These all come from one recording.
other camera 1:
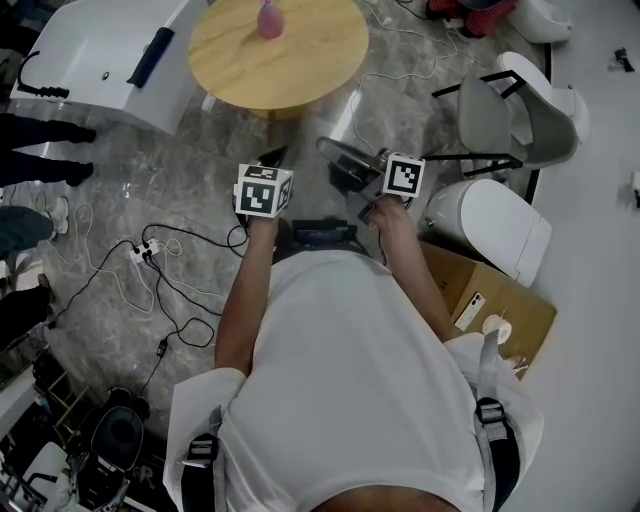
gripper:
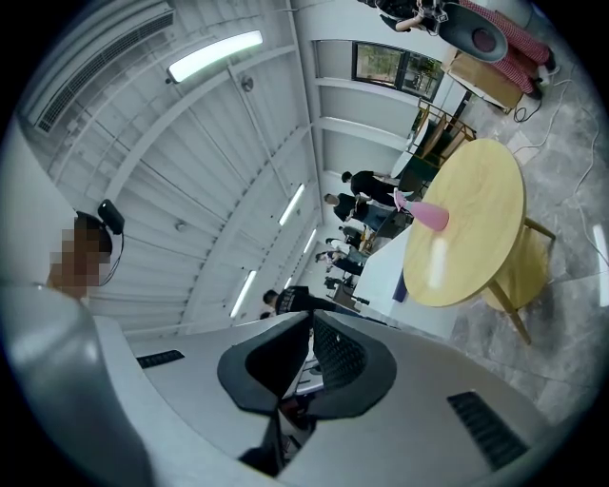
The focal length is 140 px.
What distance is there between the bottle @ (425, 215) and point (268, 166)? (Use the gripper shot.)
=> roughly 242 cm
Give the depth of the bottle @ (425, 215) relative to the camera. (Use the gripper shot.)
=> roughly 37 cm
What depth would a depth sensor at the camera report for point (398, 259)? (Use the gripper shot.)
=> roughly 100 cm
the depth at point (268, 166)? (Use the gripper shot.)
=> roughly 222 cm
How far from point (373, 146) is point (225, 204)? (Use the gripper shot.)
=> roughly 303 cm
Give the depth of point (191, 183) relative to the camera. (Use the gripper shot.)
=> roughly 127 cm
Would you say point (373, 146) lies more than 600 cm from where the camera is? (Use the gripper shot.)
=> no
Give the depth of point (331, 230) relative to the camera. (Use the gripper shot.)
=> roughly 403 cm
